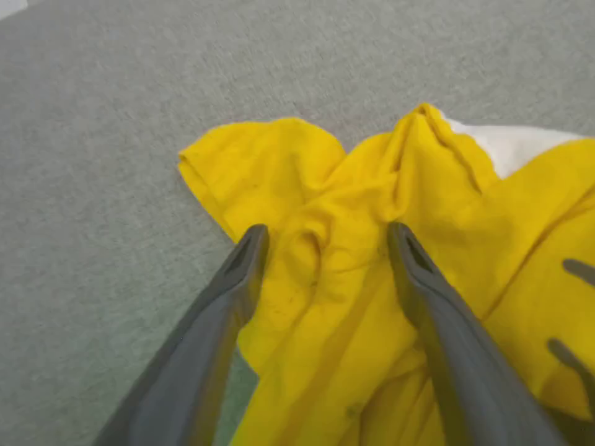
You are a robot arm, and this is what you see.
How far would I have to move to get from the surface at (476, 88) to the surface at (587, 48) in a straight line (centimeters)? 6.9 centimeters
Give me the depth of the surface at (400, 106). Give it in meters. 0.134 meters
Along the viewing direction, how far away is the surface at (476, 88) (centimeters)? 13.1 centimeters
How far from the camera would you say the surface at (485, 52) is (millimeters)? 136 millimeters
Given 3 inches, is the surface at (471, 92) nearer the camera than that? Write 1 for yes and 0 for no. 0
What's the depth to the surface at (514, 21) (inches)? 5.5 inches
